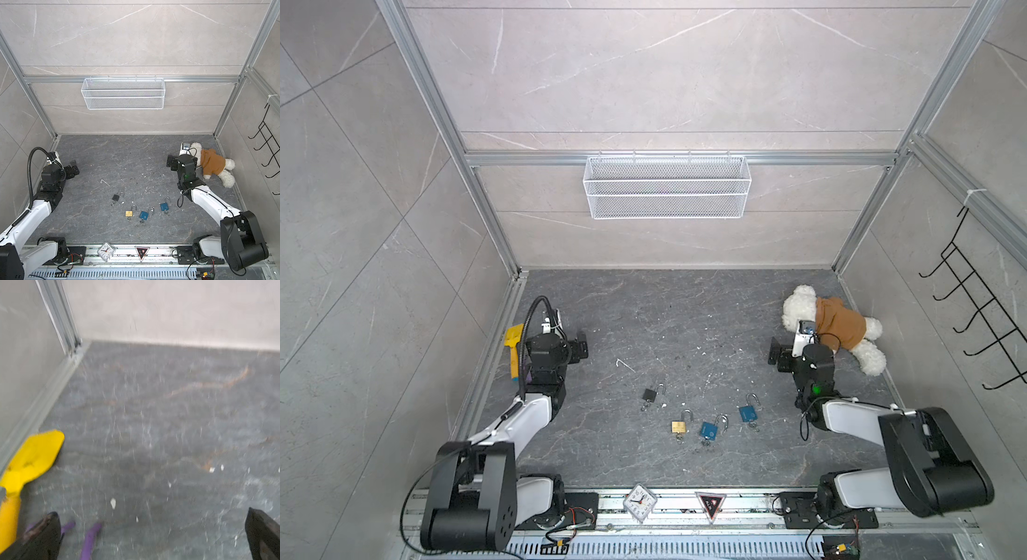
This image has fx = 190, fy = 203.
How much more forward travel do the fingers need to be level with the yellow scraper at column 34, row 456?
5.4 inches.

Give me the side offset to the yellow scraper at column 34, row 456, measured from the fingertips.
Left by 6.1 inches.

